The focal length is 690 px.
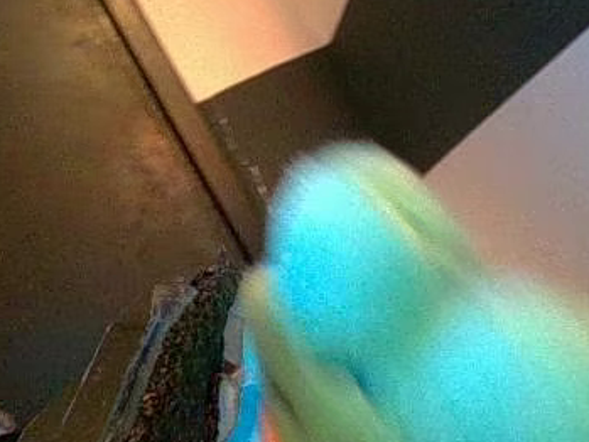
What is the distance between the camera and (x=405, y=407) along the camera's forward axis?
0.240ft

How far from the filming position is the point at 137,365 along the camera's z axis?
0.082m

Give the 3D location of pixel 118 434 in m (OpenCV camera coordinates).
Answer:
(-0.018, 0.022, 0.074)

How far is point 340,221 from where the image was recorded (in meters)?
0.086

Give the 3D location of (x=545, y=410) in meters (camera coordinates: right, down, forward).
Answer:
(0.025, 0.019, 0.065)

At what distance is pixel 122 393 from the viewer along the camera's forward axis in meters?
0.078

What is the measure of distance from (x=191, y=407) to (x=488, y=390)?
1.55 inches

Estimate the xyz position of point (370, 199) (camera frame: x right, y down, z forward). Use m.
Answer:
(0.010, -0.003, 0.085)

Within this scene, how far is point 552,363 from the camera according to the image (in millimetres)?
69

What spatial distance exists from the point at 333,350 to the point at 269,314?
12 millimetres

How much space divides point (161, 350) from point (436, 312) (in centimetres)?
3.3

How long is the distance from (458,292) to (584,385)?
0.69 inches

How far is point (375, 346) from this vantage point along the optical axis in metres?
0.078

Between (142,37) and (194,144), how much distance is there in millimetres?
129

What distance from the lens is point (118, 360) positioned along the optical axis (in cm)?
8.3

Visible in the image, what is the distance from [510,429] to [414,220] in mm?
29

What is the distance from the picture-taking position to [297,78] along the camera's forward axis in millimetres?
827

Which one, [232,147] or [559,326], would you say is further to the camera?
[232,147]

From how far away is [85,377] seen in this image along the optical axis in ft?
0.268
